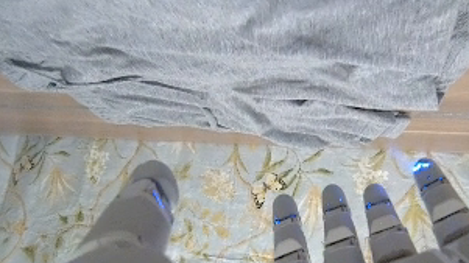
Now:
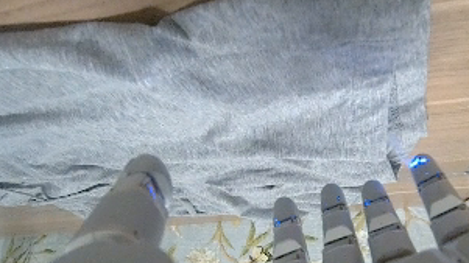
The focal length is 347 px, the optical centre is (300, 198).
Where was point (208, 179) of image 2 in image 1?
[235, 85]
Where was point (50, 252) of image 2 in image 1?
[65, 157]
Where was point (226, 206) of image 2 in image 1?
[249, 122]
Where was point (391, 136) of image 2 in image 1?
[454, 45]
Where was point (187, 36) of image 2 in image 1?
out of view
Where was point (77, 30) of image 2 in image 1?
out of view
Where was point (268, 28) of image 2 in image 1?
out of view
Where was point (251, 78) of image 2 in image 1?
out of view
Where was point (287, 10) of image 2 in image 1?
out of view
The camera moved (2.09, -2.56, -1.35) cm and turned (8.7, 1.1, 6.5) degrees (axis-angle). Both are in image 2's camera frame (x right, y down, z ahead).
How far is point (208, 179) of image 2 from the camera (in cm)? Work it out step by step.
Same point in image 1: (235, 85)
Lens distortion: small, but non-square pixels can throw off triangulation
Depth ≈ 40.5 cm
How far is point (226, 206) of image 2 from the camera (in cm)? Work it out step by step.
Same point in image 1: (249, 122)
Lens distortion: small, but non-square pixels can throw off triangulation
Depth ≈ 51.2 cm
